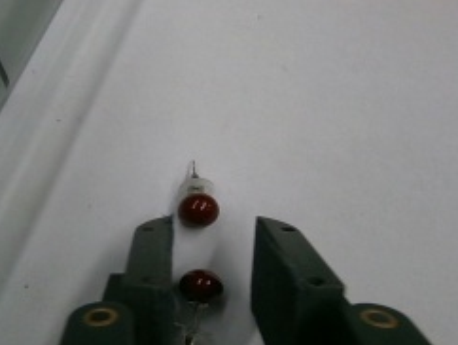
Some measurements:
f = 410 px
the small dark red bead at (199, 209) span across:
11 millimetres.
